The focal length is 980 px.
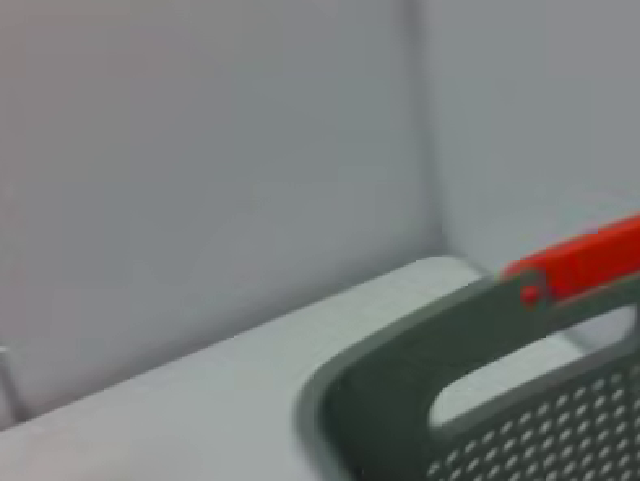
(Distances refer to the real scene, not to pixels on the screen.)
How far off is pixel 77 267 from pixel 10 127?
121mm

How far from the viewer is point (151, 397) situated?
2.467 feet

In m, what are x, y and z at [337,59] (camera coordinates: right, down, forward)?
(0.013, -0.140, 0.767)

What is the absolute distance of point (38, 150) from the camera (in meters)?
0.718

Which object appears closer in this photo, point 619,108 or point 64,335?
point 619,108

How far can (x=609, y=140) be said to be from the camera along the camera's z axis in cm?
59.9

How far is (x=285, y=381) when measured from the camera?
2.413 ft

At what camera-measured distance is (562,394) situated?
466mm

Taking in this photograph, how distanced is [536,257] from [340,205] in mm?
387

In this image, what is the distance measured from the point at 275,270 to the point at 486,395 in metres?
0.234

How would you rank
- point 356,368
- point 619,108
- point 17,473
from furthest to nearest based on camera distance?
point 17,473, point 619,108, point 356,368

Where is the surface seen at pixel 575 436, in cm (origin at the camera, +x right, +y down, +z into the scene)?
(12.5, 9.6, 47.7)

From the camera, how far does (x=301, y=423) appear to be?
0.370 metres

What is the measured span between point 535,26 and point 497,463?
299 mm

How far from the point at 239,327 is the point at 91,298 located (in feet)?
0.413

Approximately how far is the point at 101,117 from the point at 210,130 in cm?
8.2

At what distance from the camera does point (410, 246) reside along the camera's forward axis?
86.0 centimetres

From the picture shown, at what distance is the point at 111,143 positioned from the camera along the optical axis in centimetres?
73.4

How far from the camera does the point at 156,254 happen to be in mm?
783

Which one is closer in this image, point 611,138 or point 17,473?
point 611,138

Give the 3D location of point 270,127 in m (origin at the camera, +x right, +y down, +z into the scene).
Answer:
(-0.039, -0.088, 0.771)

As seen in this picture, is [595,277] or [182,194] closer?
[595,277]

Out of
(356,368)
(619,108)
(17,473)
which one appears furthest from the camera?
(17,473)
